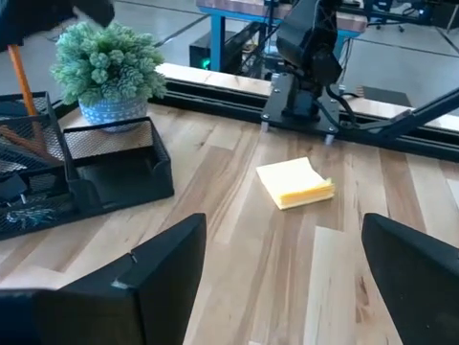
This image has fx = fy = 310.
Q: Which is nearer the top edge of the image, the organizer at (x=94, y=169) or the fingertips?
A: The organizer at (x=94, y=169).
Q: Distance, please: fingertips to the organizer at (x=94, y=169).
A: 36.7 cm.
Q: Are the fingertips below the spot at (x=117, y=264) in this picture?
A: No.
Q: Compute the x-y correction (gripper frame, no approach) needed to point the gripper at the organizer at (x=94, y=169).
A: Left 22.9 cm, then down 7.3 cm.
